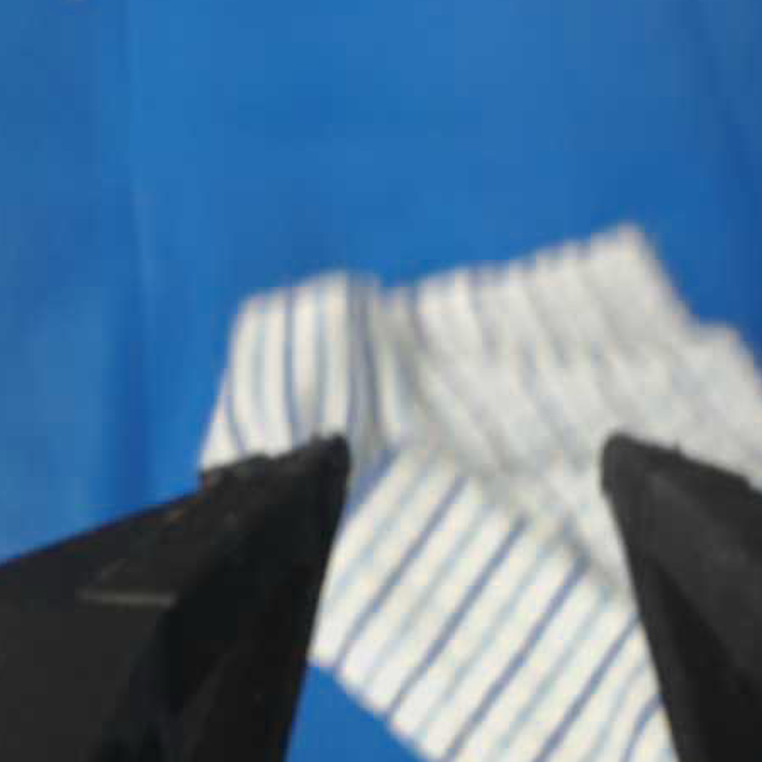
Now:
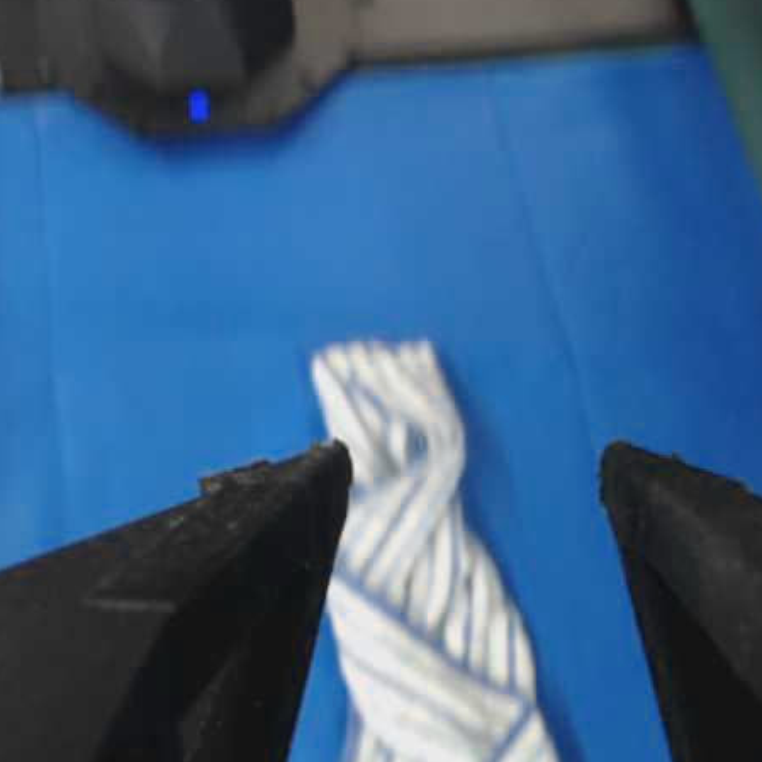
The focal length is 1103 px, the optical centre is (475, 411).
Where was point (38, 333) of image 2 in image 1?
[123, 143]
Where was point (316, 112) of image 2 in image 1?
out of view
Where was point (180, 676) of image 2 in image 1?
on the gripper
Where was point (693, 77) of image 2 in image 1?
out of view
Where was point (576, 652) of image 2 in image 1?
hidden
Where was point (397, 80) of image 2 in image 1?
out of view
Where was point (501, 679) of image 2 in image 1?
hidden
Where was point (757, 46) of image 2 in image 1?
out of view
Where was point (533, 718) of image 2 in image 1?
hidden
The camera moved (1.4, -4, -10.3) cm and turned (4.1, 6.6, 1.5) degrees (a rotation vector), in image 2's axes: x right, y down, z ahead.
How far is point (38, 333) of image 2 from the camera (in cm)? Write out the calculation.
Same point in image 1: (123, 143)
Lens distortion: small
With the camera's turn undone = (123, 143) rotated by (-4.1, -6.6, -1.5) degrees = (-23, 226)
Shift in y = 226 − 333 = -107 px
Pixels from centre = 226 − 411 = -185 px
Depth = (focal length × move down − pixels from centre × move ahead) ÷ shift = (1103 × (-4) − (-185) × (-10.3)) ÷ (-107) = (-4412 − 1905.5) ÷ (-107) = -6317.5 ÷ (-107) = 59.0 cm
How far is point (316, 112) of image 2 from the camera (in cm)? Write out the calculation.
Same point in image 1: out of view, so can't triangulate
Estimated depth ≈ 66.8 cm
